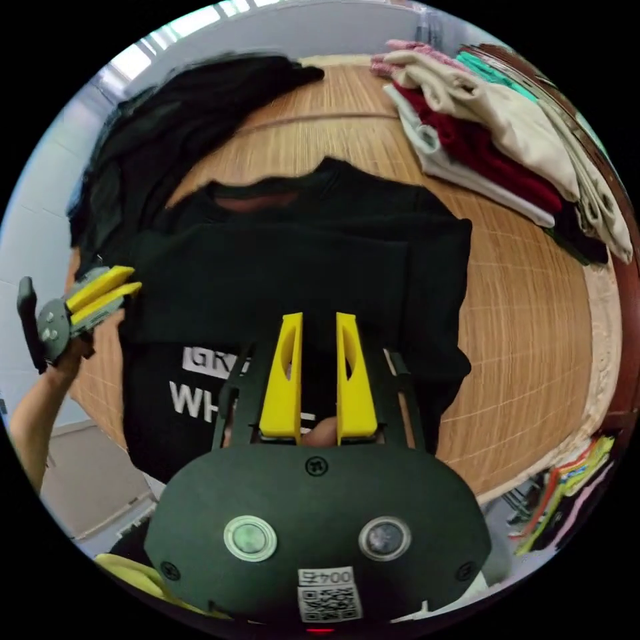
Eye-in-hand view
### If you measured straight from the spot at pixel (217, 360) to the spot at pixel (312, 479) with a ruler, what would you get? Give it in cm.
approx. 17.9cm

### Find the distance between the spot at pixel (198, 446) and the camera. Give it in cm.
approx. 18.5cm

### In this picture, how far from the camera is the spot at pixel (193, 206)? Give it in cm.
approx. 19.9cm

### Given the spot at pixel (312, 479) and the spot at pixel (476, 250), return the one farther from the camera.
the spot at pixel (476, 250)

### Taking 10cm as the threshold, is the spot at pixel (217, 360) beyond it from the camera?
yes

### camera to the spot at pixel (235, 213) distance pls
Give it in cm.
approx. 19.0cm

